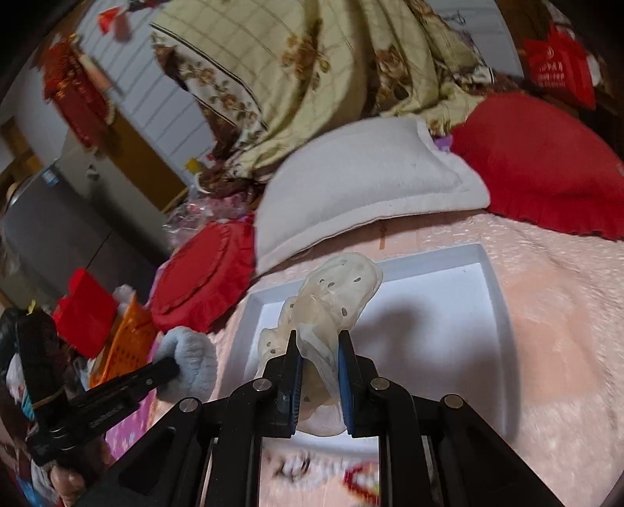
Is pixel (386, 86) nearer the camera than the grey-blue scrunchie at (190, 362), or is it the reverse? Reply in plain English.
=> The grey-blue scrunchie at (190, 362) is nearer the lens.
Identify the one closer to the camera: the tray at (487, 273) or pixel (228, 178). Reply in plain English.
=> The closer one is the tray at (487, 273).
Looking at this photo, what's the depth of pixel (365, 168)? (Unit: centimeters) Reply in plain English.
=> Roughly 30.1 centimeters.
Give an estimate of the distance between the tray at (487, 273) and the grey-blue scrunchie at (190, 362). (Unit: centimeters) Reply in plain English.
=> It's about 30.8 centimeters.
